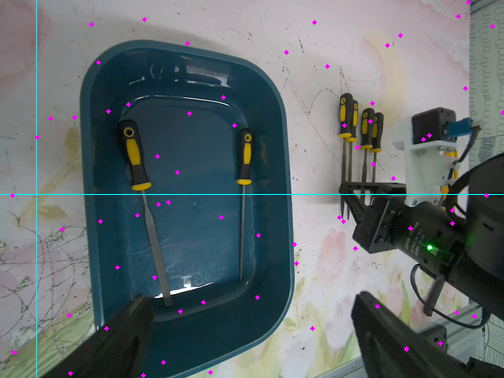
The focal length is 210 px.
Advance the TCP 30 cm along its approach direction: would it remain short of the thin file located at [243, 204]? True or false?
false
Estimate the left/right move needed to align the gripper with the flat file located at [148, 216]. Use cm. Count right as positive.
-10.4
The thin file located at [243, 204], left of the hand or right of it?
left
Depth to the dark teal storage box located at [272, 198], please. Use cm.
23.8
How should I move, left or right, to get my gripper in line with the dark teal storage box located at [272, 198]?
right
